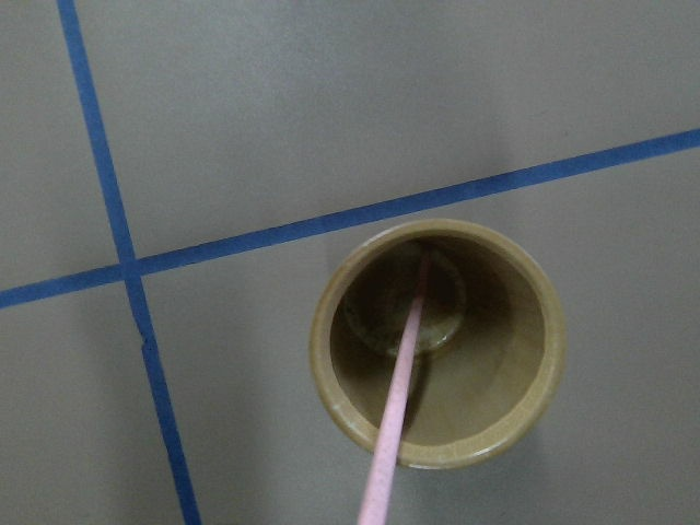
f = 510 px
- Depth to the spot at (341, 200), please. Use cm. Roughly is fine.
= 29
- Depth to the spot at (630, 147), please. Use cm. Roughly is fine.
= 29
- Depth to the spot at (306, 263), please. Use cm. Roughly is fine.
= 29
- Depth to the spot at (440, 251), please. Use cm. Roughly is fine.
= 27
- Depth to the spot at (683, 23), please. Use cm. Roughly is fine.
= 28
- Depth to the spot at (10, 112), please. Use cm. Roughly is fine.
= 29
